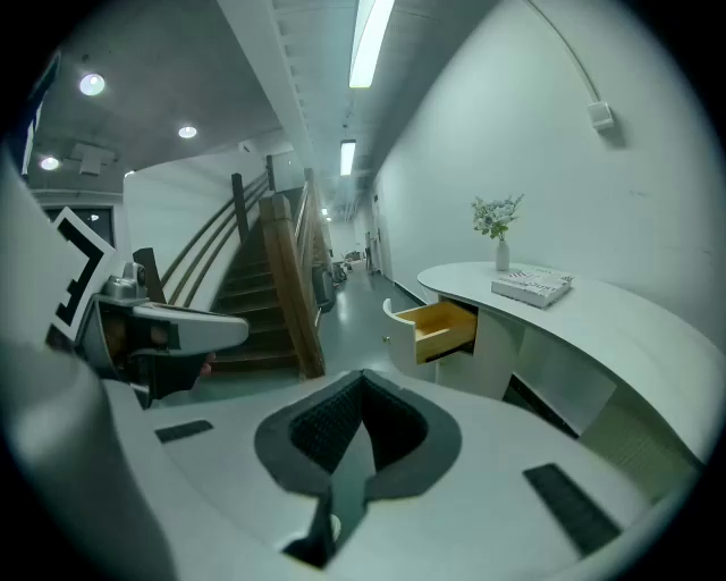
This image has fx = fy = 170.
> Camera-wise, the spot at 415,242 or the spot at 253,310, which is closer?
The spot at 253,310.
> Along the viewing direction, how far away is the spot at 382,150, in feet?
7.8 ft.
> Does the gap between the lens and the spot at 238,191 exceed 16 ft? Write 1 for yes and 0 for no.
0
> the depth at the spot at 435,237, in feet?
5.0 ft.
> Give me the range from the camera to the spot at 244,180. Use feet.
8.9 ft.
> What distance separates the spot at 336,386 from the camera, in feet?
0.3 ft.
